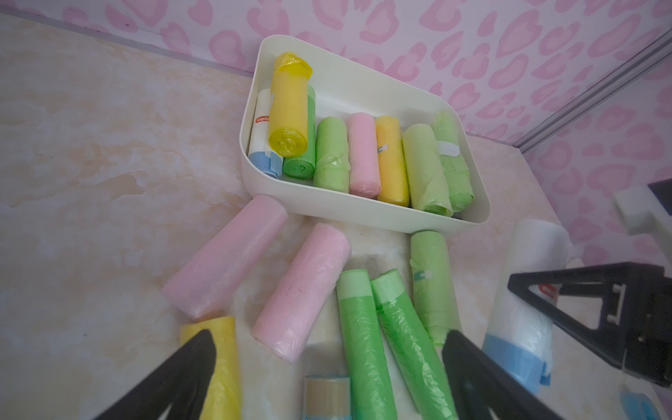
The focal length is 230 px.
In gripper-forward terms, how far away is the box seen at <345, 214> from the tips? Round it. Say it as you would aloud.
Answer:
eight inches
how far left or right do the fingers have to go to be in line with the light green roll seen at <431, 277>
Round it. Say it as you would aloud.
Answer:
right: five inches
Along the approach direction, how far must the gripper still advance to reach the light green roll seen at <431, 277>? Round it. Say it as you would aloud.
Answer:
seven inches
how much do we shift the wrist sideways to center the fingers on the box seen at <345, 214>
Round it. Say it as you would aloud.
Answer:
right: one inch
